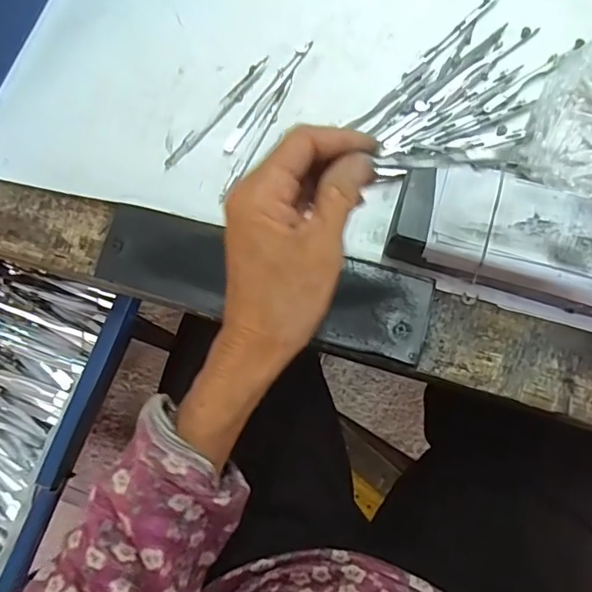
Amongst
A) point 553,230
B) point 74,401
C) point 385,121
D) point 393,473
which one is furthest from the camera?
point 393,473

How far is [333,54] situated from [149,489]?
1.044 feet

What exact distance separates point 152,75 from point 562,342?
340 millimetres

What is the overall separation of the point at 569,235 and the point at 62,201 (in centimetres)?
32.9

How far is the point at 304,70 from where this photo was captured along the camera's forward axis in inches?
15.13

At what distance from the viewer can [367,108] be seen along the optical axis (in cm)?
37.6

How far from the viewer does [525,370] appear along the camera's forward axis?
0.336 meters

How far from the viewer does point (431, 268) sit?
0.348 metres

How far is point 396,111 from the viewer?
0.370 metres

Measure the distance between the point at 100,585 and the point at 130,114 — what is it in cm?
29.2

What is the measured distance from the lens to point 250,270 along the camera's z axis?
0.758 feet

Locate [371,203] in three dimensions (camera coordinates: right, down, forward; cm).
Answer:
(5.2, -6.4, 36.0)

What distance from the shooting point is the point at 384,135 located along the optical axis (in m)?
0.367

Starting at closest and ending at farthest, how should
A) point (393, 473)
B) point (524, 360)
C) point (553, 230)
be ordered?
point (553, 230)
point (524, 360)
point (393, 473)

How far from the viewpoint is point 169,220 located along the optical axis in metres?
0.367

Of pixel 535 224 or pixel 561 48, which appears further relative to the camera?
pixel 561 48

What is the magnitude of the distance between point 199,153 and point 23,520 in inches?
12.45

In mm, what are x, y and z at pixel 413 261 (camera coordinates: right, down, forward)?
(78, -23, 348)

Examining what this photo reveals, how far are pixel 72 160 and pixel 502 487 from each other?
41.1 cm

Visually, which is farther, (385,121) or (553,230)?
(385,121)

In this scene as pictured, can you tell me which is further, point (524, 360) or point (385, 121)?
point (385, 121)

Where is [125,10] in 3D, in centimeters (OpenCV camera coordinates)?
(-12.7, -21.3, 38.4)

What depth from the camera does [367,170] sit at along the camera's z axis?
0.248 m
